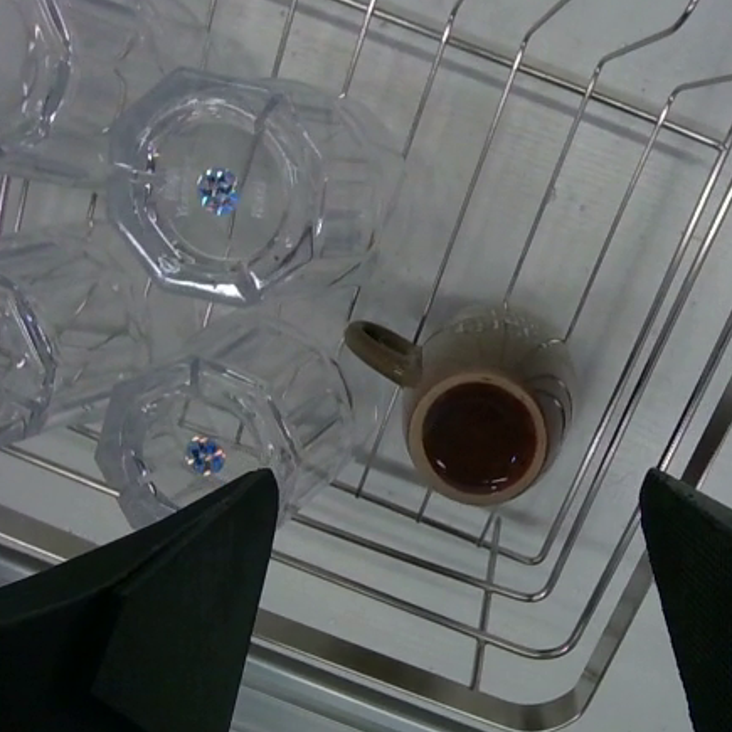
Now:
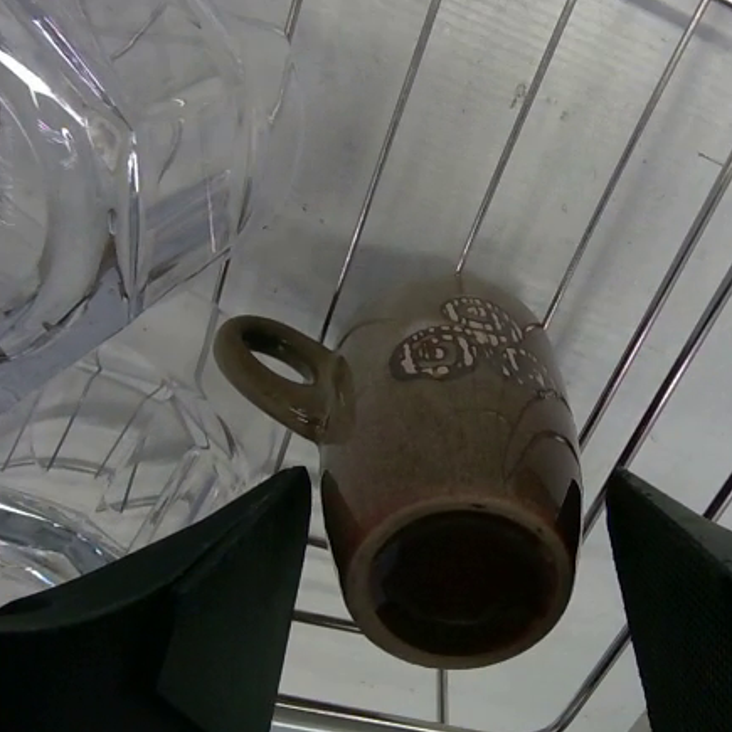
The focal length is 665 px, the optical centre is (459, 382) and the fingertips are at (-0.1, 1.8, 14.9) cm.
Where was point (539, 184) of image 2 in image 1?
[564, 250]
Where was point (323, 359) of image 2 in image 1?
[411, 348]
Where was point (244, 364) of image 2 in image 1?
[364, 342]
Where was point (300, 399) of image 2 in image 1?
[396, 363]
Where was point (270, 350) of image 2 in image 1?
[379, 339]
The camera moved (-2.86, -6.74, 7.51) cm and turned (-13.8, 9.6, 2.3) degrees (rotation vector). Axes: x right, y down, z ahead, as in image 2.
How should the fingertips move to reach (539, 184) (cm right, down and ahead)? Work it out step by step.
Same point in image 1: (564, 250)
Lens distortion: small
With the camera's turn undone = (564, 250) rotated by (13.8, -9.6, -2.3) degrees = (446, 72)
Disparity in y = 72 - 184 = -112 px
Pixels from centre = 72 - 382 = -310 px
Depth = (focal length * move down - pixels from centre * move ahead) / disparity = (665 * (-6.74) - (-310) * 7.51) / (-112) = (-4482.1 - (-2328.1)) / (-112) = -2154 / (-112) = 19.2 cm
Right of the camera = (x - centre x) * depth / focal length = (539 - 459) * 19.2 / 665 = 2.3 cm
Down from the camera = (y - centre y) * depth / focal length = (184 - 382) * 19.2 / 665 = -5.7 cm
Offset = (right, down, depth) - fingertips = (2.3, -5.7, 19.2) - (-0.1, 1.8, 14.9) = (2.4, -7.5, 4.3) cm
Between the fingers? no
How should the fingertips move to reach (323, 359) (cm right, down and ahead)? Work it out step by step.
Same point in image 1: (411, 348)
Lens distortion: small
With the camera's turn undone = (411, 348) rotated by (13.8, -9.6, -2.3) degrees = (287, 183)
Disparity in y = 183 - 359 = -176 px
Pixels from centre = 183 - 382 = -199 px
Depth = (focal length * move down - pixels from centre * move ahead) / disparity = (665 * (-6.74) - (-199) * 7.51) / (-176) = (-4482.1 - (-1494.49)) / (-176) = -2987.61 / (-176) = 17.0 cm
Right of the camera = (x - centre x) * depth / focal length = (323 - 459) * 17.0 / 665 = -3.5 cm
Down from the camera = (y - centre y) * depth / focal length = (359 - 382) * 17.0 / 665 = -0.6 cm
Offset = (right, down, depth) - fingertips = (-3.5, -0.6, 17.0) - (-0.1, 1.8, 14.9) = (-3.4, -2.4, 2.1) cm
Between the fingers? no
